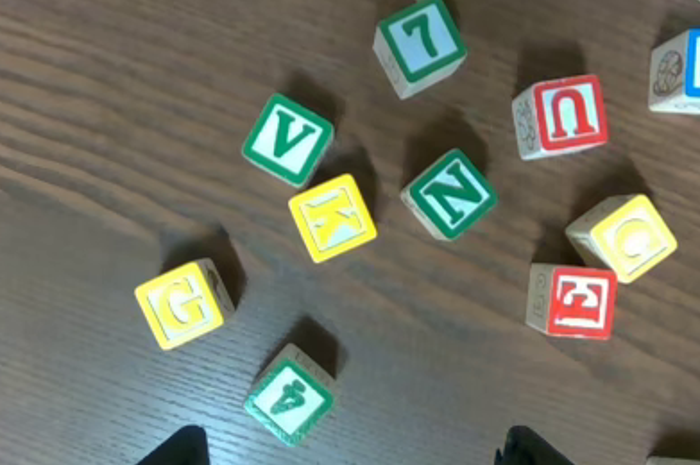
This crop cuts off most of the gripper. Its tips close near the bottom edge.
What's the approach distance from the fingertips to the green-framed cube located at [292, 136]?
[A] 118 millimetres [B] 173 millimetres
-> B
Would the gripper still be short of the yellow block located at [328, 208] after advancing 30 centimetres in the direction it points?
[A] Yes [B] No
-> B
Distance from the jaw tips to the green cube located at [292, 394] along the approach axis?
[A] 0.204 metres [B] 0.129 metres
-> B
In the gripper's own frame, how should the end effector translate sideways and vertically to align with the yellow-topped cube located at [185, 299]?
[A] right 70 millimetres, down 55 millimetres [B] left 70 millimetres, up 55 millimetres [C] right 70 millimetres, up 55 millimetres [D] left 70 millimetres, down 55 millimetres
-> D
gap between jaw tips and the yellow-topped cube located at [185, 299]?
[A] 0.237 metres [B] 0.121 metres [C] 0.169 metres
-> C
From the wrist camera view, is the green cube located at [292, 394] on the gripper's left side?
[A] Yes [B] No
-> A
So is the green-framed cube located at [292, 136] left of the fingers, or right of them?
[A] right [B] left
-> B
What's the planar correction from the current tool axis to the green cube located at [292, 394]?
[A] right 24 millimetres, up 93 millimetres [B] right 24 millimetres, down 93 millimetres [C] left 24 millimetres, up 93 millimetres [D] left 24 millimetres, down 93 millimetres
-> D
